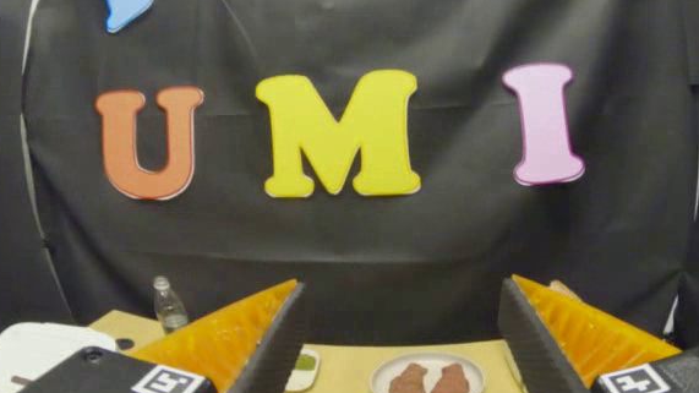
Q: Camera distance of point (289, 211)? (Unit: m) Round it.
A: About 0.91 meters
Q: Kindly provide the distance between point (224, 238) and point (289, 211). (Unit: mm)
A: About 184 millimeters
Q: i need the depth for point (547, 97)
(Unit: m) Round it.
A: About 0.80 meters
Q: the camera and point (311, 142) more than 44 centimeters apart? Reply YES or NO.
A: YES
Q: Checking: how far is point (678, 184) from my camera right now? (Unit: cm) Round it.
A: About 75 centimeters
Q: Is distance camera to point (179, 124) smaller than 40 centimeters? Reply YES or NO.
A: NO
